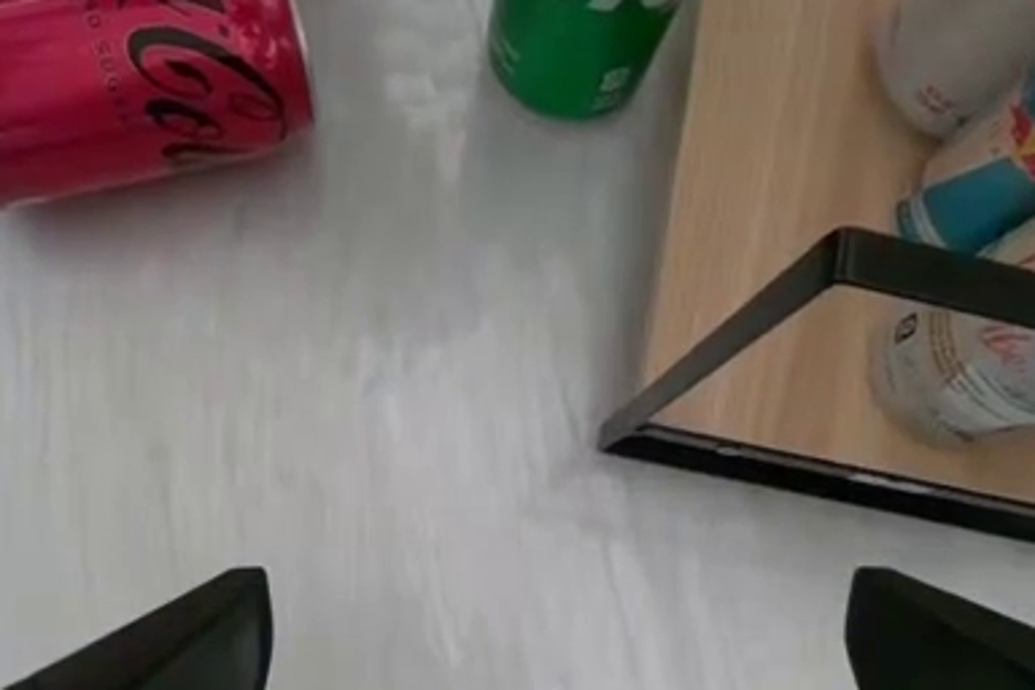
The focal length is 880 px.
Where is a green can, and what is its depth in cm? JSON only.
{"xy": [575, 39], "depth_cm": 30.5}
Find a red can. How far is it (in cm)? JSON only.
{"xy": [84, 87], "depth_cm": 27.3}
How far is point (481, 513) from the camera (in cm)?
32.6
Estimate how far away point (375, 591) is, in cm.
31.7
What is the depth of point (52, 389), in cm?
31.6
